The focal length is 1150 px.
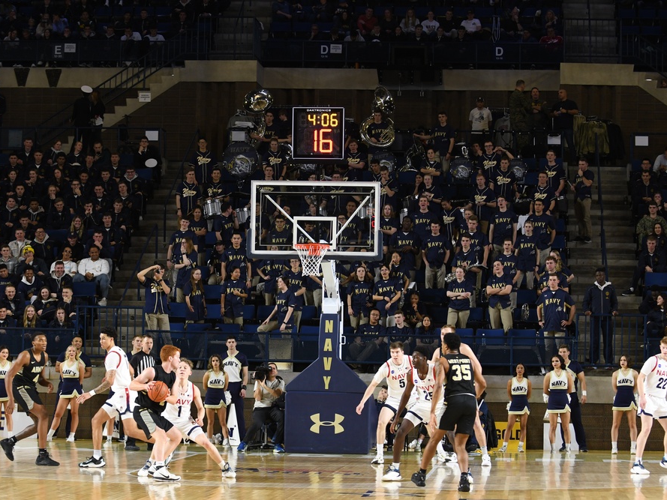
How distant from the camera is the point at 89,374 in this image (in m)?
21.4

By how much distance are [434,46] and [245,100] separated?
250 inches

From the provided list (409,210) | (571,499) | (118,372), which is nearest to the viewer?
(571,499)

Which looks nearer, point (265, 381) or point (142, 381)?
point (142, 381)

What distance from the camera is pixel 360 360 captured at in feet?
71.8

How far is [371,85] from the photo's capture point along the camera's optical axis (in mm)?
31378

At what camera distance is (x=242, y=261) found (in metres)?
24.3

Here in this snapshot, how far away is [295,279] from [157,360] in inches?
125

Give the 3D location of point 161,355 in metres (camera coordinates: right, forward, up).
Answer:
(-2.32, 15.60, -1.43)

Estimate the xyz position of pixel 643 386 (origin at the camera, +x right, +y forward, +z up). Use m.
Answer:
(4.63, 17.28, -2.04)

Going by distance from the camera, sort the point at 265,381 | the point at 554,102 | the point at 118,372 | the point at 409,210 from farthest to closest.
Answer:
the point at 554,102 > the point at 409,210 > the point at 265,381 > the point at 118,372

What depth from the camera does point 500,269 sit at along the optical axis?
893 inches

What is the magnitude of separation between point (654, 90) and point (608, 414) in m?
11.8

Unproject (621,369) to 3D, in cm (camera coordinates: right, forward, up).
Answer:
(525, 2106, -217)

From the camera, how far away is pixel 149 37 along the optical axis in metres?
31.8

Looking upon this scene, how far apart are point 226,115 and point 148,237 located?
16.7 ft

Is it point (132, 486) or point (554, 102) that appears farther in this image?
point (554, 102)

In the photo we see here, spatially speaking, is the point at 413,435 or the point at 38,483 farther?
the point at 413,435

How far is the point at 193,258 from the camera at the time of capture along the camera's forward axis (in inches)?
970

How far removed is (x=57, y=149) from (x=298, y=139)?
11.5 metres

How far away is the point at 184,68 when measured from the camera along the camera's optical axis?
103ft

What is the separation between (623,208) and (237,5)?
495 inches

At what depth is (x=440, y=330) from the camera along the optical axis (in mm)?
22522
